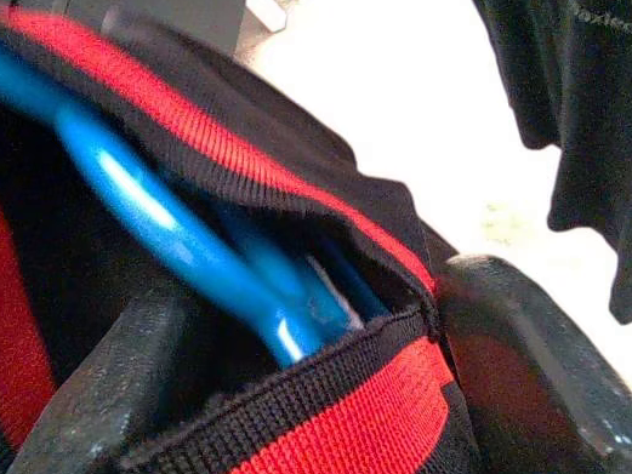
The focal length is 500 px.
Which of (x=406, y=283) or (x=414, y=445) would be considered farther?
(x=406, y=283)

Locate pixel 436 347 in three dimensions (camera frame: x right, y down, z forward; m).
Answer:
(0.022, 0.020, 0.089)

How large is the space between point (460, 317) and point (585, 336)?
0.02m

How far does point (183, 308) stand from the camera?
7.0cm

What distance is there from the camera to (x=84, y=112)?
0.230ft

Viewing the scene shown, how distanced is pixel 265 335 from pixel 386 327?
0.02 m

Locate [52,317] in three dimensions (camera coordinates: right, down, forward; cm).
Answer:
(-4.6, 1.4, 8.4)

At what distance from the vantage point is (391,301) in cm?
9.7

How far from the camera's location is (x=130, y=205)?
0.07 meters

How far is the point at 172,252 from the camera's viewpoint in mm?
69

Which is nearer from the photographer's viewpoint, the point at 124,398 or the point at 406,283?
the point at 124,398

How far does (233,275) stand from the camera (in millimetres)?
73

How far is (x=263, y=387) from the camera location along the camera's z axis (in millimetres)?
57

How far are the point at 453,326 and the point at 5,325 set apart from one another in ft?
0.26

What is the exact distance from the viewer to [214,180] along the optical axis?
0.07 meters

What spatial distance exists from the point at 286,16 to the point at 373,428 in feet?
3.96

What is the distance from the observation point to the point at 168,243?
6.9 cm

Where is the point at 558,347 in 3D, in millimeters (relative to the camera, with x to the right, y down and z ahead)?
(32, 15, 65)

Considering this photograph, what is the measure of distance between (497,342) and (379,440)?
0.02 m

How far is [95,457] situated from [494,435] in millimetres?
56

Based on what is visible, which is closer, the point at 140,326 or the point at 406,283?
the point at 140,326
